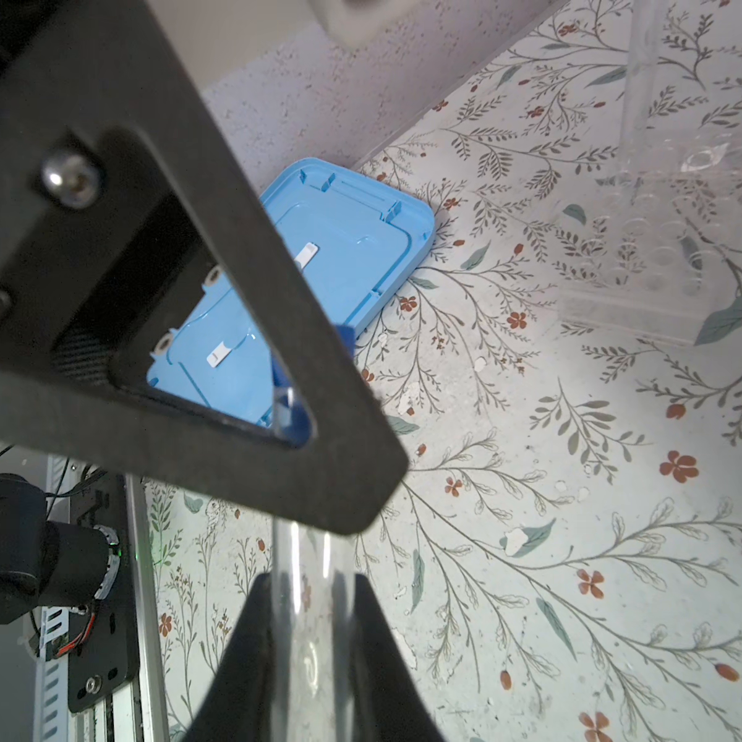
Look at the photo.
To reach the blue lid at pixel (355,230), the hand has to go right.
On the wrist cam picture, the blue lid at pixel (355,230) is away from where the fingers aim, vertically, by 0.007m up.
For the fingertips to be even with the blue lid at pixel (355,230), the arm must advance 0.377m.
